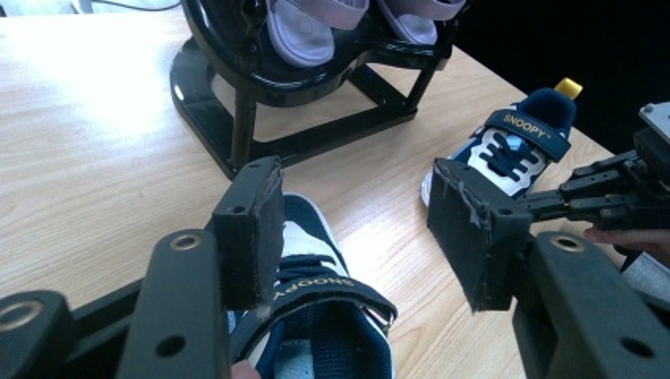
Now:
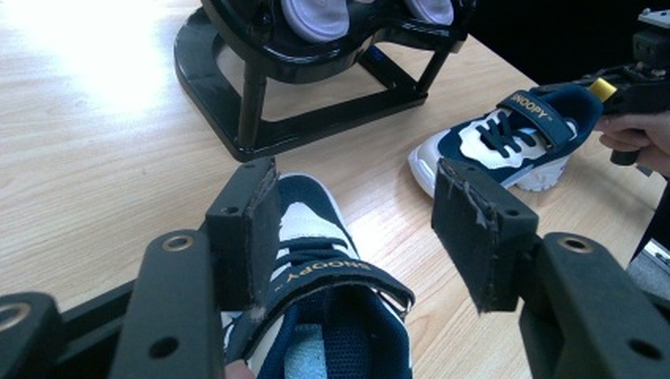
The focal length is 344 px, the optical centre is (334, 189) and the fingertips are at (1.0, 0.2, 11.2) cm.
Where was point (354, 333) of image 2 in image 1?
[342, 348]
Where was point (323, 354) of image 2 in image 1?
[311, 368]
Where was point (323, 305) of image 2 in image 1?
[307, 321]
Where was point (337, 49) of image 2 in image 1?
[324, 73]
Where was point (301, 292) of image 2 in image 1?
[286, 310]
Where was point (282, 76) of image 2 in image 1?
[271, 101]
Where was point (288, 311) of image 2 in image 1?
[273, 329]
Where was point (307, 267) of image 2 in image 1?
[293, 285]
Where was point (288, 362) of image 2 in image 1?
[277, 377]
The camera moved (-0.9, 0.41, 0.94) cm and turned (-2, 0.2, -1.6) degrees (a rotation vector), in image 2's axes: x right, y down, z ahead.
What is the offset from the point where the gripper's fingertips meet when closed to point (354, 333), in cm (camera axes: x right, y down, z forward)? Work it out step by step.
Match in image 1: (342, 348)
Lens distortion: small
With the camera's turn undone = (342, 348) rotated by (2, -0.2, 1.6) degrees = (336, 334)
Disparity in x = 336 − 354 = -18 px
Pixels from centre = 336 − 334 = 2 px
Depth = (focal length × move right − pixels from centre × move ahead) / disparity = (344 × (-0.9) − 2 × 0.94) / (-18) = (-309.6 − 1.88) / (-18) = -311.48 / (-18) = 17.3 cm
Right of the camera = (x − centre x) × depth / focal length = (354 − 334) × 17.3 / 344 = 1.0 cm
Down from the camera = (y − centre y) × depth / focal length = (333 − 189) × 17.3 / 344 = 7.2 cm
Offset = (right, down, depth) − fingertips = (1.0, 7.2, 17.3) − (1.0, 0.2, 11.2) = (0.0, 7.0, 6.1) cm
Between the fingers? no
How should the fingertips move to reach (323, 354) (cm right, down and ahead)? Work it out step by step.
Match in image 1: (311, 368)
Lens distortion: small
With the camera's turn undone = (311, 368) rotated by (2, -0.2, 1.6) degrees = (305, 352)
Disparity in x = 305 − 323 = -18 px
Pixels from centre = 305 − 334 = -29 px
Depth = (focal length × move right − pixels from centre × move ahead) / disparity = (344 × (-0.9) − (-29) × 0.94) / (-18) = (-309.6 − (-27.26)) / (-18) = -282.34 / (-18) = 15.7 cm
Right of the camera = (x − centre x) × depth / focal length = (323 − 334) × 15.7 / 344 = -0.5 cm
Down from the camera = (y − centre y) × depth / focal length = (354 − 189) × 15.7 / 344 = 7.5 cm
Offset = (right, down, depth) − fingertips = (-0.5, 7.5, 15.7) − (1.0, 0.2, 11.2) = (-1.5, 7.3, 4.5) cm
Between the fingers? no
